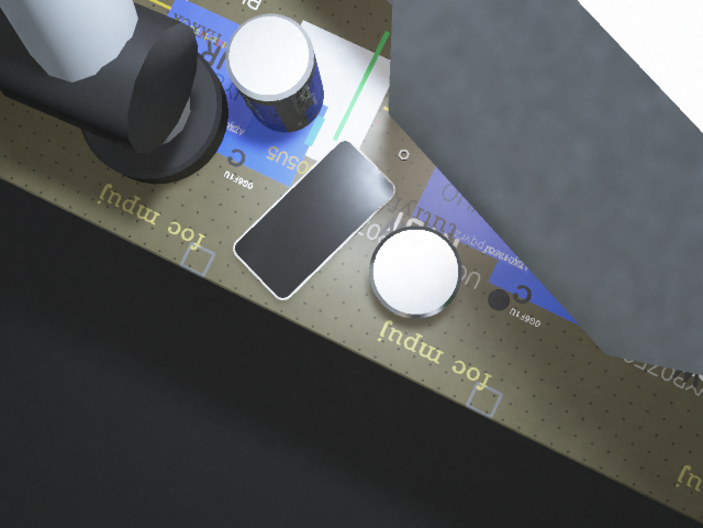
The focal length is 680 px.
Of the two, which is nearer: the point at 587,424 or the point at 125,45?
the point at 125,45

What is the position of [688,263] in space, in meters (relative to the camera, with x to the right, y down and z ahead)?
(0.168, 0.000, 0.342)

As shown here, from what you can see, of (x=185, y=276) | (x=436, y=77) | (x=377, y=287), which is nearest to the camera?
(x=436, y=77)

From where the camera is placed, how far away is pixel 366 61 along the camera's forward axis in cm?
67.2

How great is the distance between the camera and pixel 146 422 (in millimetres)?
1445

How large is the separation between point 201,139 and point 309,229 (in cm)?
13.1

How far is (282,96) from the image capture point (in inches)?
22.17

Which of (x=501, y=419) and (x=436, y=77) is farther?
(x=501, y=419)

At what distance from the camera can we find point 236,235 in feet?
2.19

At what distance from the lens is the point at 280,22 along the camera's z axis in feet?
1.85

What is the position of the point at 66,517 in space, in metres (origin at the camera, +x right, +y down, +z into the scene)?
(-0.600, 0.533, 1.440)

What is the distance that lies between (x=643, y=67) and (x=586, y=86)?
0.05 m

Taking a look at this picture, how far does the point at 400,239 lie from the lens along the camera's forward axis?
0.62m

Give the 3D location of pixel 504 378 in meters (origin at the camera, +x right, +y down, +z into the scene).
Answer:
(0.145, 0.109, 0.647)

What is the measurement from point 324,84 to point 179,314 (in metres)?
0.90

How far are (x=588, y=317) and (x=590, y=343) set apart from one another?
0.200 feet

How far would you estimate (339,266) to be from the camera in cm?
66.0

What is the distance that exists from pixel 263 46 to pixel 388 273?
0.22 metres

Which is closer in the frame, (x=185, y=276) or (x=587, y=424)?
(x=587, y=424)

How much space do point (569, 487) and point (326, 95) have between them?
3.506 ft

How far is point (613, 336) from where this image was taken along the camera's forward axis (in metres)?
0.57

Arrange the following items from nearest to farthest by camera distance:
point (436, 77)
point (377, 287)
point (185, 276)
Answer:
1. point (436, 77)
2. point (377, 287)
3. point (185, 276)

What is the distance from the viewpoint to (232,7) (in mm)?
681
